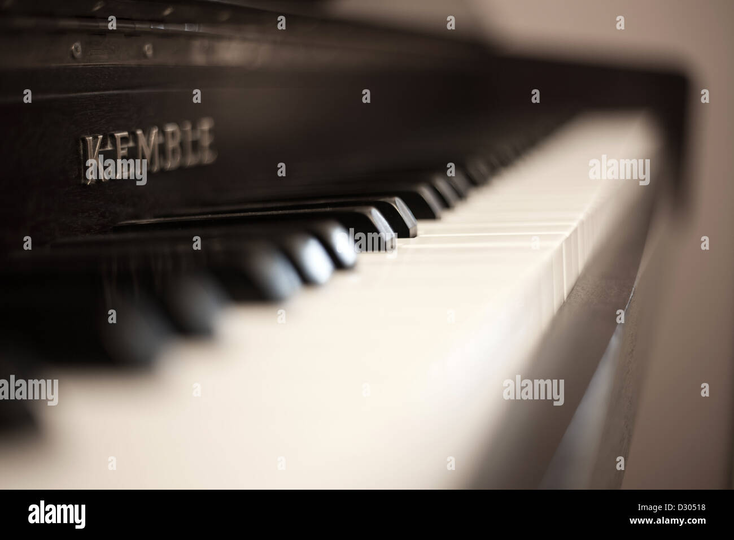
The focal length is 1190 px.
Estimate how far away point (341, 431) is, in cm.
22.6
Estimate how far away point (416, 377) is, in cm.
24.2
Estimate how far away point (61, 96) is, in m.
0.315
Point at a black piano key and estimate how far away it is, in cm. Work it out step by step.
Location: (327, 207)
Opposite edges: (118, 226), (411, 213)
Size in the image = sqrt((411 - 118)**2 + (226 - 213)**2) = 293 px
Actual size ~ 8.6 cm
Distance = focal length * actual size / size in the image = 1190 * 8.6 / 293 = 34.9 cm
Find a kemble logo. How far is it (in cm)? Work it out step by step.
Location: (147, 151)
Opposite edges: (81, 162), (213, 139)
Size in the image = sqrt((213 - 81)**2 + (162 - 139)**2) = 134 px
Actual size ~ 4.1 cm
Distance = focal length * actual size / size in the image = 1190 * 4.1 / 134 = 36.4 cm
